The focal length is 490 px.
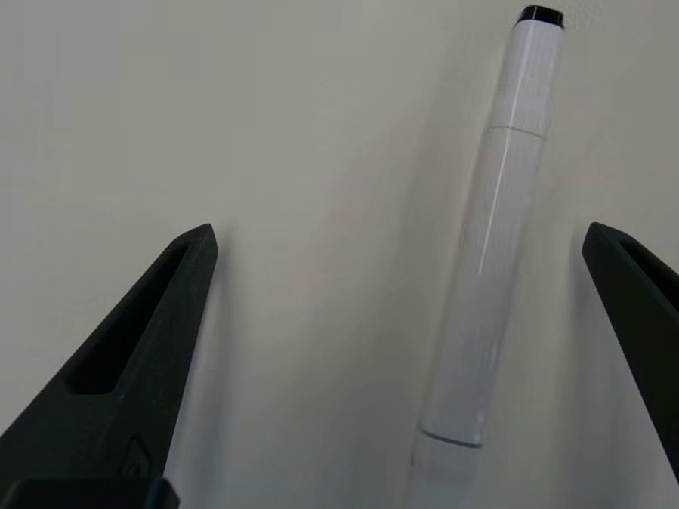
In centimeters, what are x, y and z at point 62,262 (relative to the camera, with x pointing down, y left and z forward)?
(0.2, 8.0, 14.5)

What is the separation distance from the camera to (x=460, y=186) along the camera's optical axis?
0.454ft

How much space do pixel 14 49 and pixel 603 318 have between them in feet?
0.626

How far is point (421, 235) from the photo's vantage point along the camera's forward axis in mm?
138

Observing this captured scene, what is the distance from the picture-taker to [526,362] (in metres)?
0.133

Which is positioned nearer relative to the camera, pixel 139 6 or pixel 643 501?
pixel 643 501

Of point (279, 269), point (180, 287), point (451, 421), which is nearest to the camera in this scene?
point (180, 287)

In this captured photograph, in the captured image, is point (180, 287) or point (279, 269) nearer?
point (180, 287)

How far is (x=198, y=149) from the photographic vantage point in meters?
0.145

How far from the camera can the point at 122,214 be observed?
14.5 centimetres

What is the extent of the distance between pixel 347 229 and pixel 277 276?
0.078 feet

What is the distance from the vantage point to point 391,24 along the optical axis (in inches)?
5.68

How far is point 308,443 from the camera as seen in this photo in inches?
5.31

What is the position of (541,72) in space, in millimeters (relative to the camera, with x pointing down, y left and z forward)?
(-48, -53, 125)

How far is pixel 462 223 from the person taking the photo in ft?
0.427

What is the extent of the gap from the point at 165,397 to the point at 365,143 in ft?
0.287

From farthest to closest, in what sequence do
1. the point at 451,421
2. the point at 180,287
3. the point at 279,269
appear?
the point at 279,269 → the point at 451,421 → the point at 180,287

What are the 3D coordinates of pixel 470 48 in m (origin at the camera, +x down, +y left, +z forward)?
(-0.061, -0.039, 0.142)

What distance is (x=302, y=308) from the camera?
0.454ft

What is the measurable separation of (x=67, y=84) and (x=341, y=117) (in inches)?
3.25

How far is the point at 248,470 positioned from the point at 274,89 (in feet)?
0.358

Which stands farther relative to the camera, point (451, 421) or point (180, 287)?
point (451, 421)

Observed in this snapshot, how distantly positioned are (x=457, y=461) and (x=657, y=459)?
60 mm
